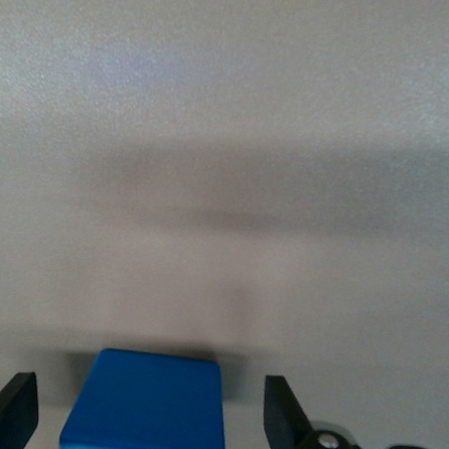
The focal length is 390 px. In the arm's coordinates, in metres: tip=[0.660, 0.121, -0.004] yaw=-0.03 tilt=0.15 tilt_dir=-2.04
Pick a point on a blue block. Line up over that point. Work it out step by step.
Blue block: at (145, 420)
Where the gripper would land: (155, 384)
Error right in the picture ~ 0.002 m
Error up in the picture ~ 0.012 m, after correcting for the viewing angle (in raw pixels, the point is below the landing spot)
Picture right, in the arm's axes = (cos(yaw), sin(yaw)) = (cos(-0.03), sin(-0.03)) = (1.000, -0.030)
Picture up, in the arm's axes = (-sin(yaw), cos(yaw)) = (0.030, 1.000)
Move = error right * picture right + error up * picture up = 0.002 * (1.000, -0.030) + 0.012 * (0.030, 1.000) = (0.002, 0.012) m
New position = tip + move = (0.660, 0.121) + (0.002, 0.012) = (0.662, 0.133) m
Length of the move = sqrt(0.002**2 + 0.012**2) = 0.012 m
Lined up to begin with (within 0.02 m)? 0.012 < 0.02, so yes
